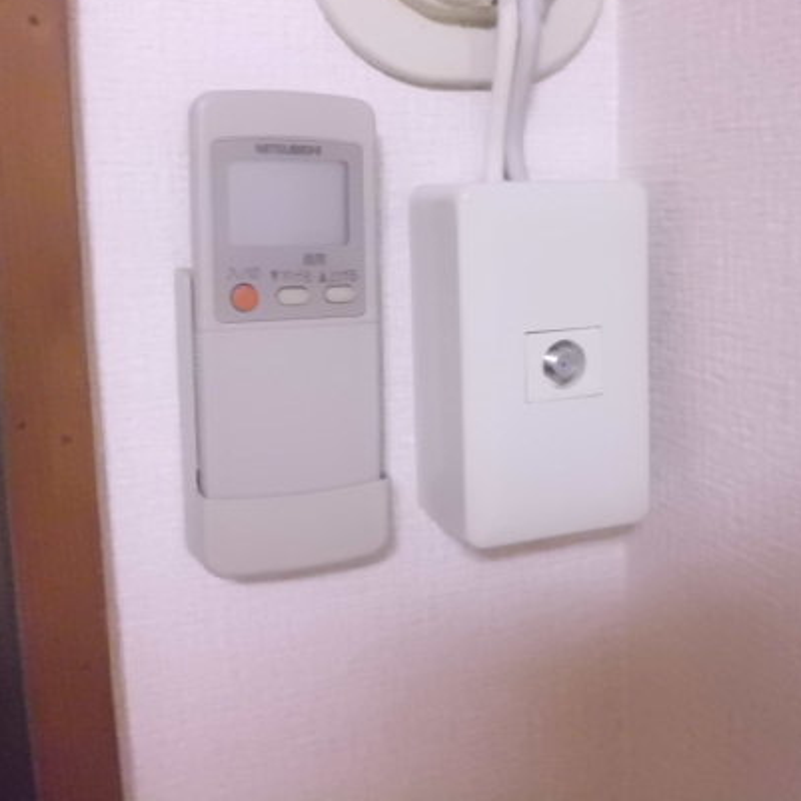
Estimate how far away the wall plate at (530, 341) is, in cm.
34.5
